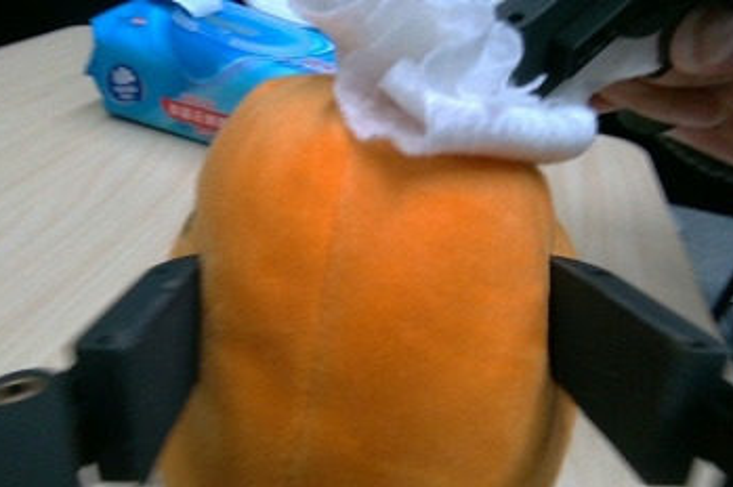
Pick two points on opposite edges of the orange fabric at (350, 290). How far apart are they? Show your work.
Real size ≈ 6.2 cm
Edges: (204, 290), (547, 290)
Apparent size = 547 − 204 = 343 px
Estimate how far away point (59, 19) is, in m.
1.153
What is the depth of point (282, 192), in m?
0.077
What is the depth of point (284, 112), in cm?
8.1
